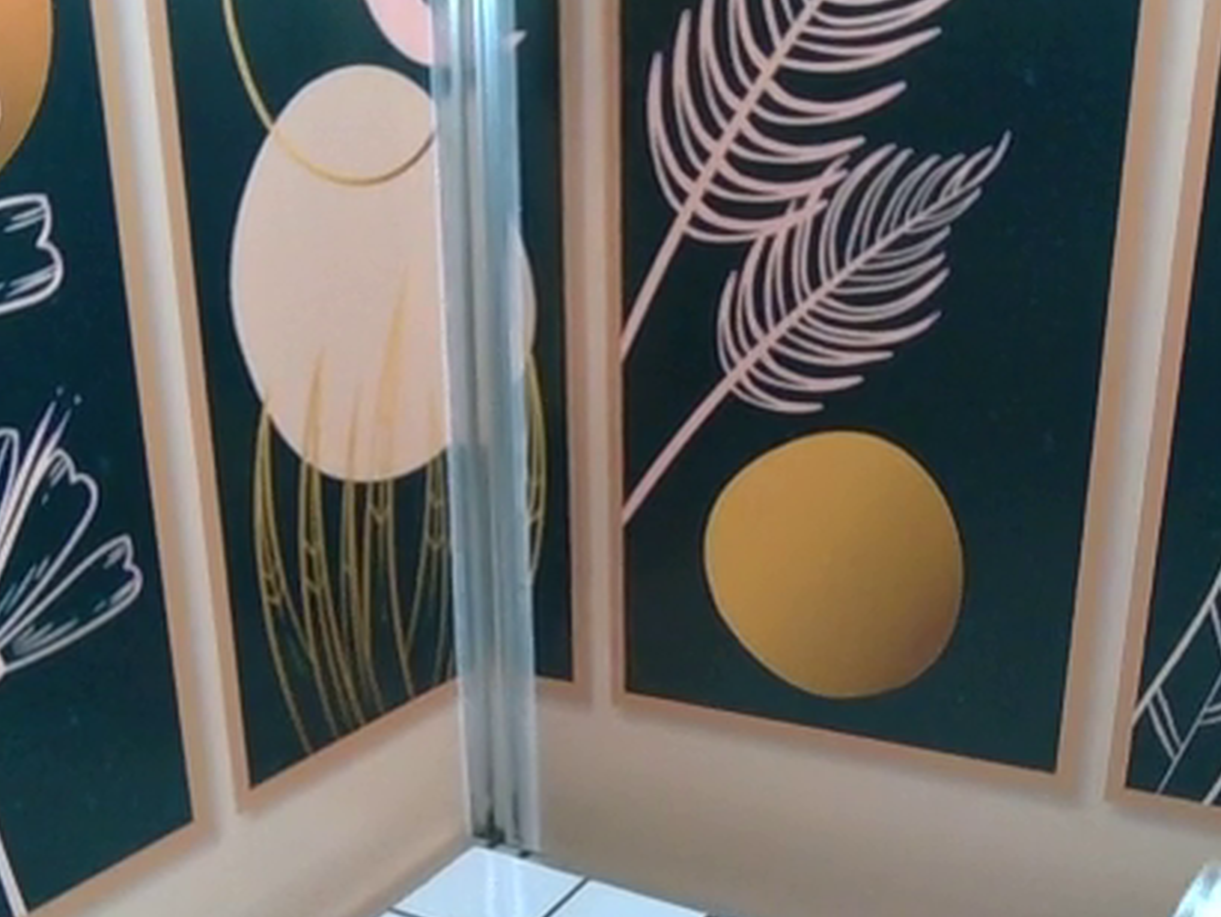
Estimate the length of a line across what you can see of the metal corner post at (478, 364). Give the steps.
Physical size ≈ 5.0 cm
Endpoints: (449, 365), (521, 363)
Apparent size = √((521 - 449)² + (365 - 363)²) = 72 px
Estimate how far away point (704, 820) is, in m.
0.867
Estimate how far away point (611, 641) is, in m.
0.866
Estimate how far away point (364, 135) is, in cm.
71.0
